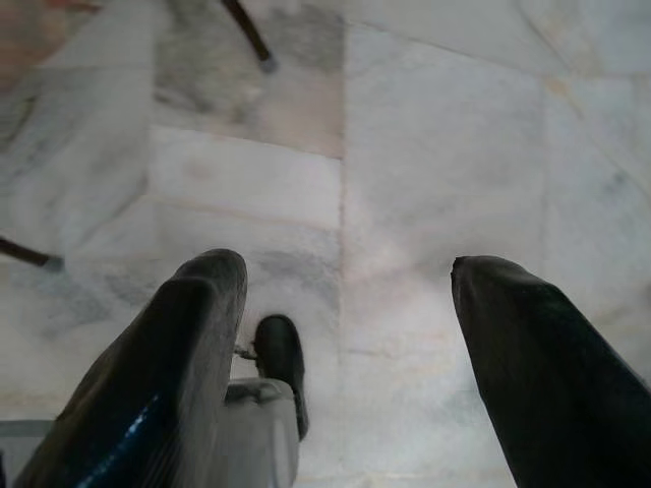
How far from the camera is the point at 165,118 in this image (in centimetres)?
68.1

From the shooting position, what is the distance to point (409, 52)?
678 millimetres

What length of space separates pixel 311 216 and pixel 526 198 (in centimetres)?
35.4

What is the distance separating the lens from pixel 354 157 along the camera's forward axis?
0.67 metres

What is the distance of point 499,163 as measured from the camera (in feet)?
2.20

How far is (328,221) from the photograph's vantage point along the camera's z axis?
2.159ft

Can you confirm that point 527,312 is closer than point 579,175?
Yes

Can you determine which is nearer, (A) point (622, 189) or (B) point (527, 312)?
(B) point (527, 312)

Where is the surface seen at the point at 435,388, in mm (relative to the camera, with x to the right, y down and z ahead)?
(177, 237, 641)

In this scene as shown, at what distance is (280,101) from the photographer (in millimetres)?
672

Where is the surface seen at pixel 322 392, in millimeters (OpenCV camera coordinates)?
(-1, 242, 642)

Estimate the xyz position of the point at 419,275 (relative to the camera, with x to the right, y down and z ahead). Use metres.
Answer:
(0.154, 0.058, 0.653)

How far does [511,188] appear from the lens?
66.9cm

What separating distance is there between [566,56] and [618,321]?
45.4cm

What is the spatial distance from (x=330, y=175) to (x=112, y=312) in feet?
1.36

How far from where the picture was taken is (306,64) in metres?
0.68

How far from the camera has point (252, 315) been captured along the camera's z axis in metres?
0.65

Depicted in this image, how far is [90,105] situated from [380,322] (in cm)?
62.1

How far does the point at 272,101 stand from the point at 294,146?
0.09 metres

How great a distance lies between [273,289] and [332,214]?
0.501 ft
